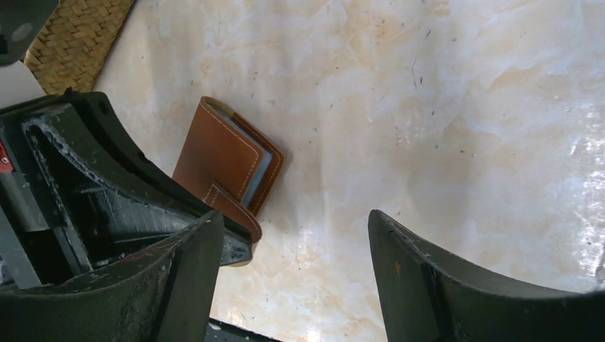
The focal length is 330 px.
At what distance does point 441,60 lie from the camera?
0.17m

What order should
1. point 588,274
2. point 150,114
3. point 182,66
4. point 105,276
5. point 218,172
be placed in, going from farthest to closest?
point 150,114
point 182,66
point 218,172
point 588,274
point 105,276

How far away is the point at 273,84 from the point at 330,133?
0.05m

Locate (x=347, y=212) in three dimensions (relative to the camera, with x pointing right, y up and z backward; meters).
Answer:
(0.028, -0.026, -0.204)

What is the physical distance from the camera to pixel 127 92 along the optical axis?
0.30 metres

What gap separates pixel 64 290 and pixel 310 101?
168 mm

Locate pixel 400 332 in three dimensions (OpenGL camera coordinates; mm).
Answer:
(31, -51, -102)

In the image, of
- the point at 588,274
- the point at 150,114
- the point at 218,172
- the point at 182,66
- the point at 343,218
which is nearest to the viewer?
the point at 588,274

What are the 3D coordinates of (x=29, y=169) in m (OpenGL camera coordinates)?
(-0.112, 0.000, -0.133)

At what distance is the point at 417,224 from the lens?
18.4cm

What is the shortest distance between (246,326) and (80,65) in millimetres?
266

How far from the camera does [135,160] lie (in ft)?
0.57

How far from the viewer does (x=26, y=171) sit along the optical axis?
0.13 meters

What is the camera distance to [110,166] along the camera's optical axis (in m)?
0.15

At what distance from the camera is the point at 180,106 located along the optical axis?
26.5 centimetres

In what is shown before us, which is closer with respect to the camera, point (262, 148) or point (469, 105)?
point (469, 105)

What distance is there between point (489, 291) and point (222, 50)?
22.7cm

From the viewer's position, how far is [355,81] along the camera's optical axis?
0.19 metres

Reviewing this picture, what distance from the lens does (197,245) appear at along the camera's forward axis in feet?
0.36

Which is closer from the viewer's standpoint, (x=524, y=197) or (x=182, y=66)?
(x=524, y=197)

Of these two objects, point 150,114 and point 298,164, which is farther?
point 150,114

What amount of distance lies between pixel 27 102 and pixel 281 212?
151mm

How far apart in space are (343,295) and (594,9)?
195 millimetres
